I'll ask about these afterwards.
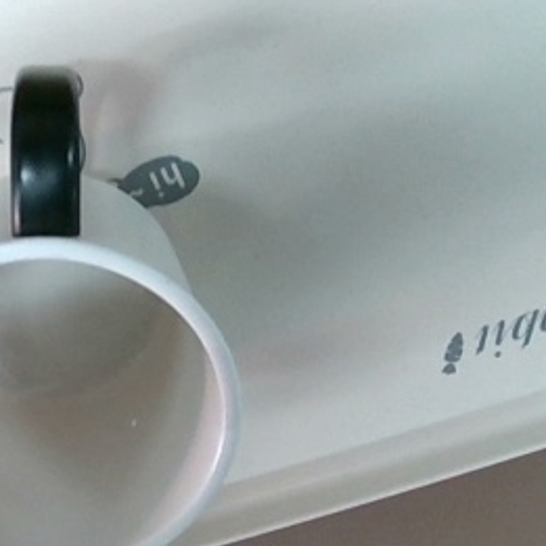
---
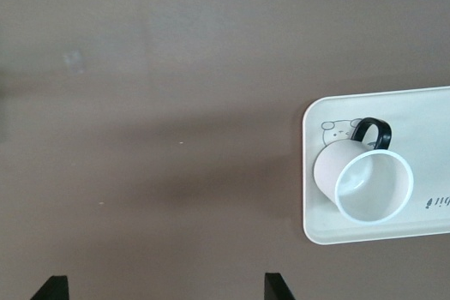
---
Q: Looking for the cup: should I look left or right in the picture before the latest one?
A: Left
